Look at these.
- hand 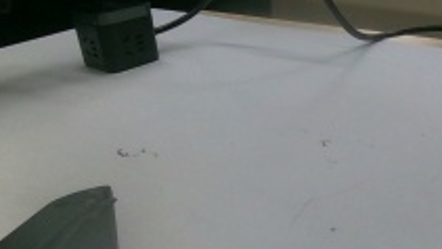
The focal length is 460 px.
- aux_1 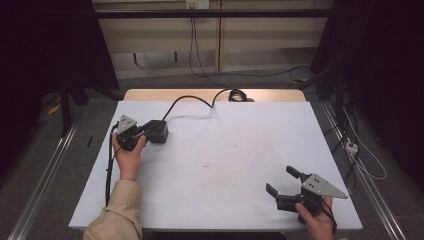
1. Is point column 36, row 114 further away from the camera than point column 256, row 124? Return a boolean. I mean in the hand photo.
true
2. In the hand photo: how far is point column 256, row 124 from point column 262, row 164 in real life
roughly 5.6 centimetres
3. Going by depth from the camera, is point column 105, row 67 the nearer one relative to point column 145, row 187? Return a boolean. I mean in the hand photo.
false
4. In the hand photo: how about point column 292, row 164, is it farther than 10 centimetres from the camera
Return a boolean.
true
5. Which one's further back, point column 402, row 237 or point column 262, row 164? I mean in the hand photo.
point column 262, row 164
